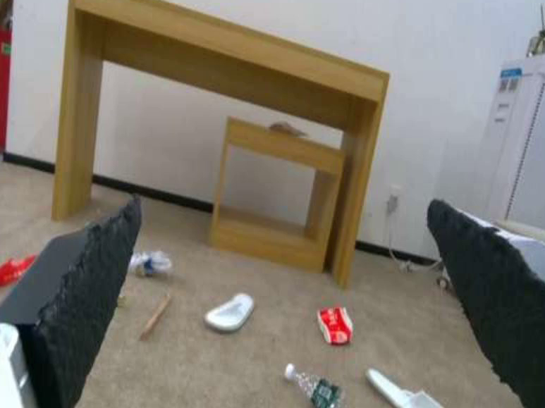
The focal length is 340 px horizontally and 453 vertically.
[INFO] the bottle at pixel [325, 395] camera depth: 0.870 m.
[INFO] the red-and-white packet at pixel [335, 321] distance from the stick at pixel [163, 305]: 0.614 m.
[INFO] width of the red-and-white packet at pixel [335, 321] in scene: 0.114 m.
